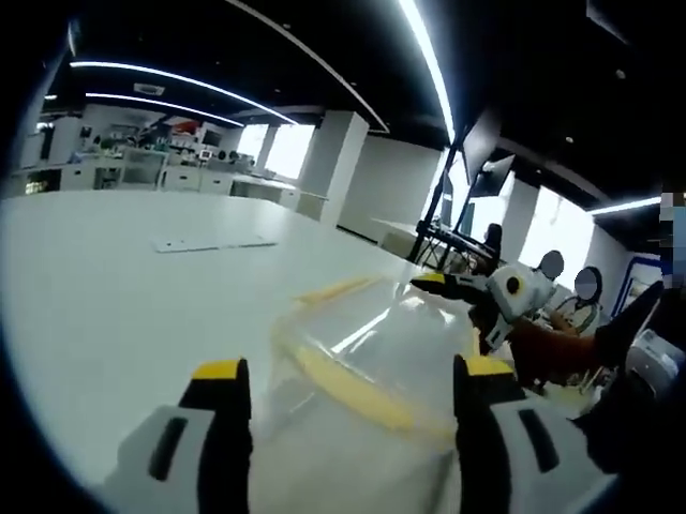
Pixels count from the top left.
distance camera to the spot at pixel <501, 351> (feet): 1.1
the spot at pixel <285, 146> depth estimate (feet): 17.7
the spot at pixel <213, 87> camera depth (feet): 10.3
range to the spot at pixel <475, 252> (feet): 2.6
